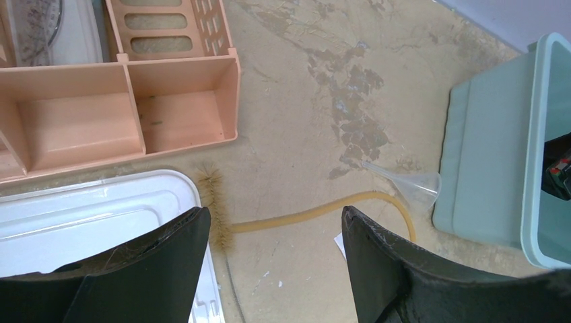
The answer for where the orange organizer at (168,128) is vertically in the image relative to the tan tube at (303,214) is up.
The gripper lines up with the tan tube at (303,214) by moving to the right.
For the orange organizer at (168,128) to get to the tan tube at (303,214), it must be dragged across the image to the right.
